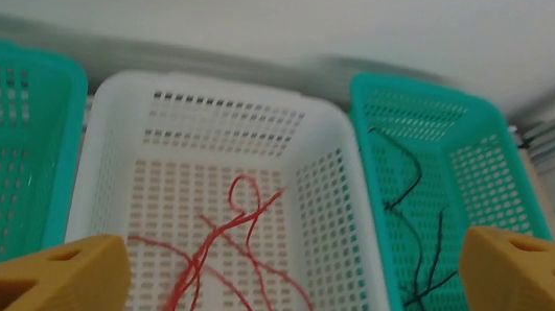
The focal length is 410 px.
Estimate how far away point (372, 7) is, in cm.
46.8
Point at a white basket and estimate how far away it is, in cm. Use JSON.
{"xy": [218, 125], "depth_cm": 44.8}
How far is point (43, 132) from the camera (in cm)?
39.7
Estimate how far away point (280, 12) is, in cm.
45.9
